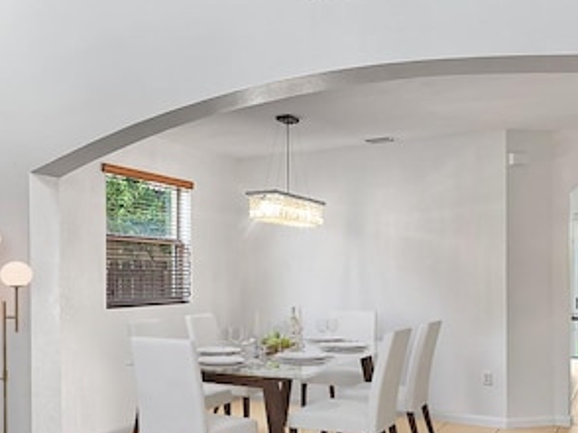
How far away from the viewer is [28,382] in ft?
13.7

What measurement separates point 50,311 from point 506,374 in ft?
13.1

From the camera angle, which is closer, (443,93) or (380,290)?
(443,93)

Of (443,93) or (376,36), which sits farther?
(443,93)

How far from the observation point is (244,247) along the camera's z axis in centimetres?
747

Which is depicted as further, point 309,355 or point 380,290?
point 380,290

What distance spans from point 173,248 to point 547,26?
13.5ft

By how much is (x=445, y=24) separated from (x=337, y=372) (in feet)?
8.07

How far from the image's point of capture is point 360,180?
706 centimetres

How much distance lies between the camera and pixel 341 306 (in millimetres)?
7021

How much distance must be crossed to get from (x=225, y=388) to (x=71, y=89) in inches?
96.3

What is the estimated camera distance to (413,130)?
636cm

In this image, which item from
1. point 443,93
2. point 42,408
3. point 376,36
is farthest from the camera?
point 443,93

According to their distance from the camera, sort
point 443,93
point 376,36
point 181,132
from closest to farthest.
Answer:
point 376,36 < point 443,93 < point 181,132

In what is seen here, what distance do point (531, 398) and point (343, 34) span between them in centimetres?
420

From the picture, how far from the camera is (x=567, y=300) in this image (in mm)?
6390

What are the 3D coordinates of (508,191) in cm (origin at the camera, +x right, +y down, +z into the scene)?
(185, -18, 638)

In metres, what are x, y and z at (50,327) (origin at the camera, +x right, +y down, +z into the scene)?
(-1.59, 0.73, 4.36)

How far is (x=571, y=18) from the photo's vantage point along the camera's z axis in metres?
2.99

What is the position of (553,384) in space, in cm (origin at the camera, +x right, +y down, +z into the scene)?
(229, 150, 634)

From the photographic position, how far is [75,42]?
4153 millimetres

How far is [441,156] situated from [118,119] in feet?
11.8

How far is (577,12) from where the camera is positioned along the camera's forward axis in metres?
2.98
